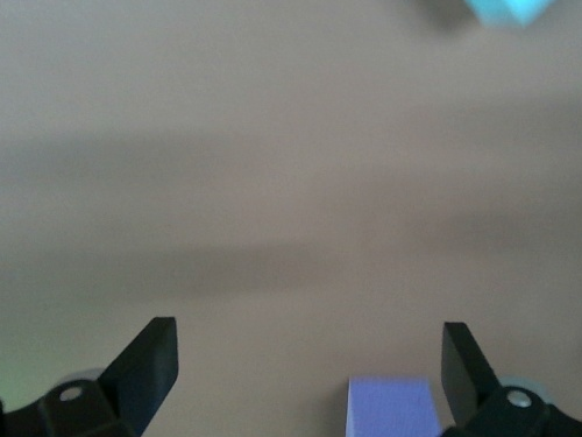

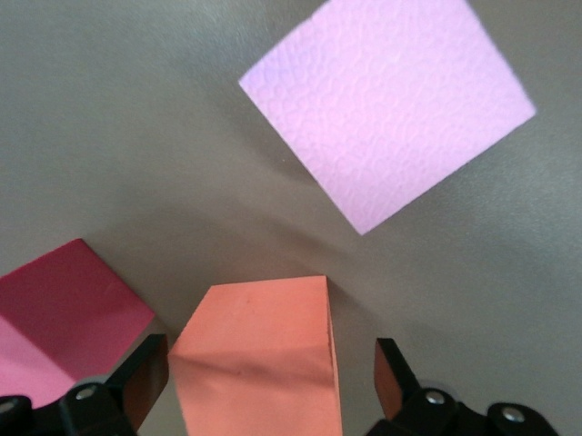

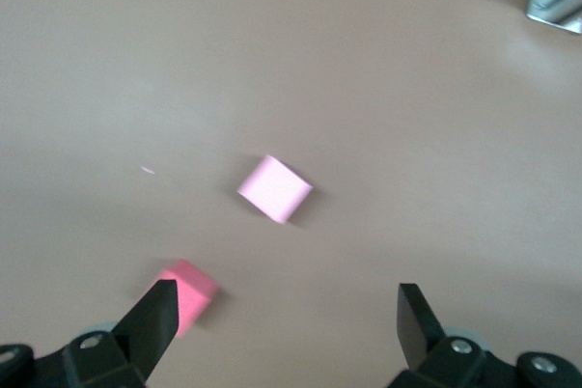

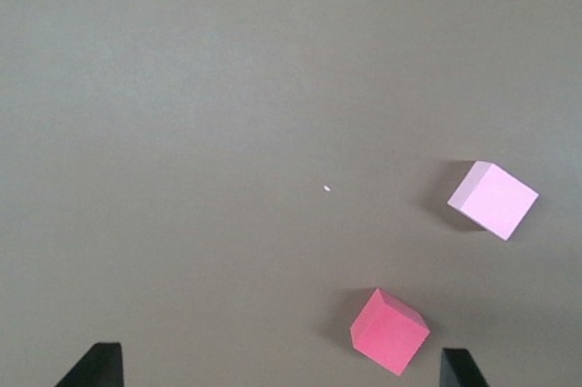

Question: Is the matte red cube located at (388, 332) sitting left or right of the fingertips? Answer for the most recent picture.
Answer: right

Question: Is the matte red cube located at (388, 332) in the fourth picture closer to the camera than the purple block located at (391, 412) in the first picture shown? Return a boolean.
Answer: false

